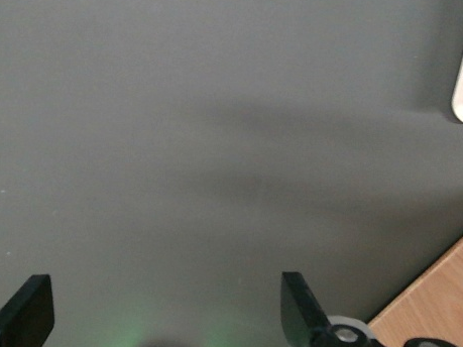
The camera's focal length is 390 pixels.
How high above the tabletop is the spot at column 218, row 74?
About 0 mm.
